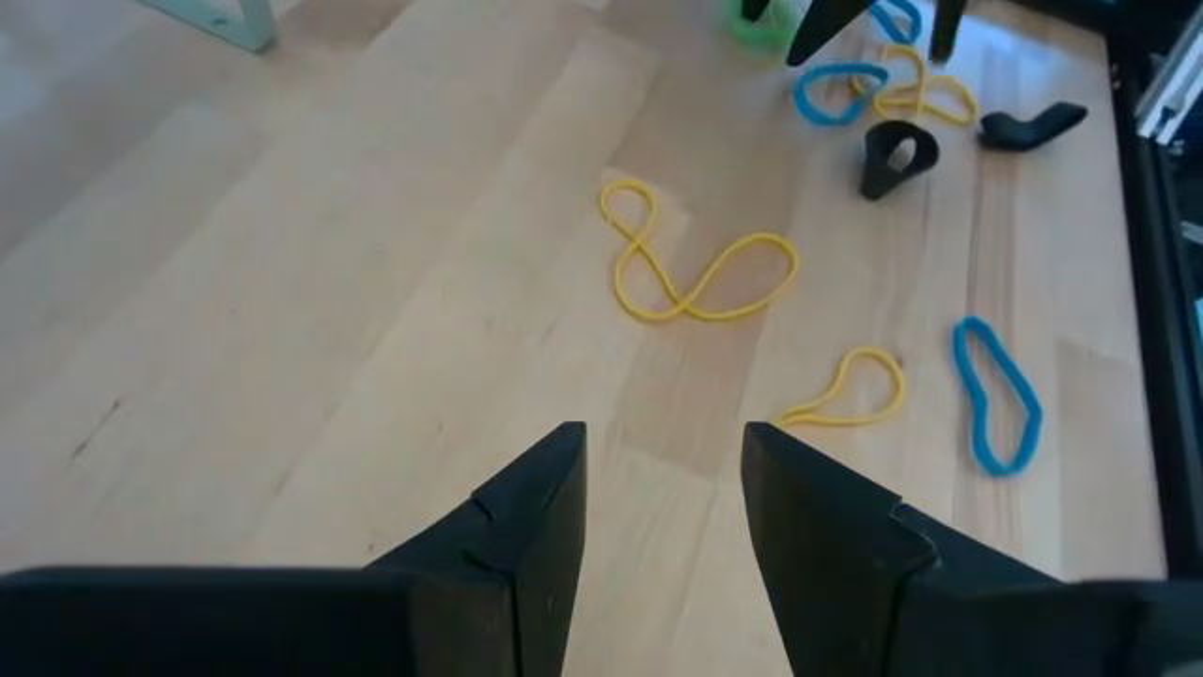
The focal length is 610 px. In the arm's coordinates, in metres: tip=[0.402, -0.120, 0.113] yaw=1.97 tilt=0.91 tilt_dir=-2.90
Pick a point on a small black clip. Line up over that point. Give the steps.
Small black clip: pixel (891, 132)
Where the gripper would land: (569, 575)
Error right in the picture ≈ 0.163 m
Error up in the picture ≈ 0.227 m
Picture right, in the arm's axes = (cos(yaw), sin(yaw)) = (cos(1.97), sin(1.97)) = (-0.389, 0.921)
Picture up, in the arm's axes = (-sin(yaw), cos(yaw)) = (-0.921, -0.389)
Move = error right * picture right + error up * picture up = 0.163 * (-0.389, 0.921) + 0.227 * (-0.921, -0.389) = (-0.272, 0.062) m
New position = tip + move = (0.402, -0.120) + (-0.272, 0.062) = (0.130, -0.058) m
Distance to move = sqrt((-0.272)^2 + 0.062^2) = 0.279 m
Already lined up (within 0.02 m)? 0.279 >= 0.02, so no
